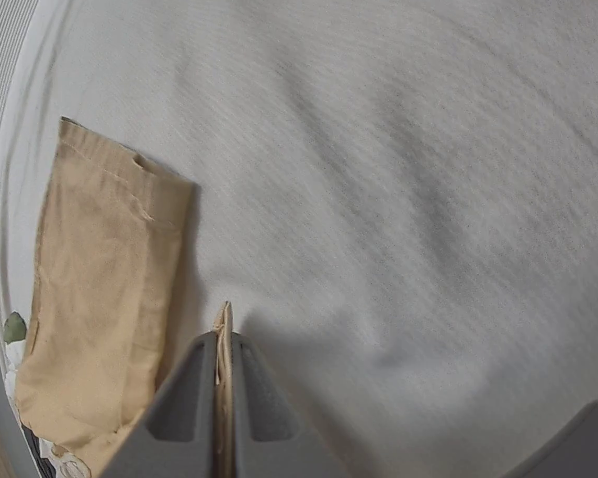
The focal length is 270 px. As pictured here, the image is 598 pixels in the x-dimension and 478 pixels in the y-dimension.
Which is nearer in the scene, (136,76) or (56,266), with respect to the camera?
(136,76)

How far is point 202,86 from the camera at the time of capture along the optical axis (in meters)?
0.112

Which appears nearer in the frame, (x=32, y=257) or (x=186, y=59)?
(x=186, y=59)

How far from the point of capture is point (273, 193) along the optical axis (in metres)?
0.099

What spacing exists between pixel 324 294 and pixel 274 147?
55 millimetres

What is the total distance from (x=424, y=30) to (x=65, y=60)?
14.37 inches

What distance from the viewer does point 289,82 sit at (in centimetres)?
9.3

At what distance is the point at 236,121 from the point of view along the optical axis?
0.104 m

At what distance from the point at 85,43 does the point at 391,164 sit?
0.312m

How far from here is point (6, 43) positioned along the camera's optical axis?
0.415 meters

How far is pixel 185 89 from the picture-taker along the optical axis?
11.7cm

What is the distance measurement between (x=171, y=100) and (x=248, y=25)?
5.8 cm

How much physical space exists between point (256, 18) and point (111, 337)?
21.5 cm

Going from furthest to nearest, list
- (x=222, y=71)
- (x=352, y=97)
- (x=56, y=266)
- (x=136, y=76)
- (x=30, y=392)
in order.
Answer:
1. (x=30, y=392)
2. (x=56, y=266)
3. (x=136, y=76)
4. (x=222, y=71)
5. (x=352, y=97)

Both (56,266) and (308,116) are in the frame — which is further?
(56,266)

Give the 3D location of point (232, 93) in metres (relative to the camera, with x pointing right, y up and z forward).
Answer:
(-0.027, 0.063, 0.105)

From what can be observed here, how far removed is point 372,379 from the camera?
0.090 meters

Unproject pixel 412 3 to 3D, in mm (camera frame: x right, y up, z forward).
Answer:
(44, 75, 71)

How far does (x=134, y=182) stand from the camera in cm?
11.3

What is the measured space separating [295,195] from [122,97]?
0.501ft

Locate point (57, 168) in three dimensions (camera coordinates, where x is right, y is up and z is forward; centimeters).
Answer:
(-24.2, 6.6, 19.7)

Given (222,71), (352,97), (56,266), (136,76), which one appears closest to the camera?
(352,97)

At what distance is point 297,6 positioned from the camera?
88mm
